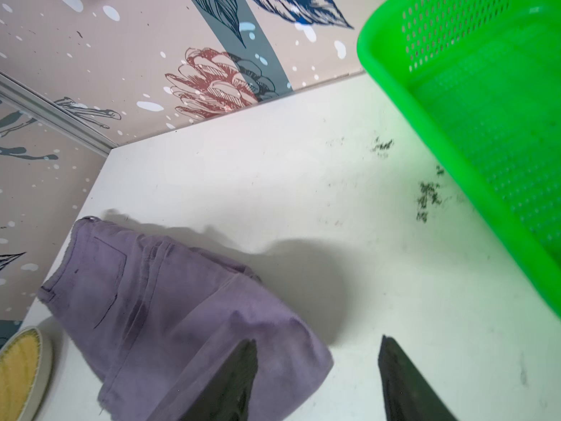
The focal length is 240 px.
- How far does the TCP still need to travel forward to reach the level of the green basket at [384, 74] in millimetres?
- 206 mm.
- To center the green basket at [384, 74] on the gripper's axis, what sideways and vertical motion is required in millimetres?
- Right by 64 mm; up by 96 mm.
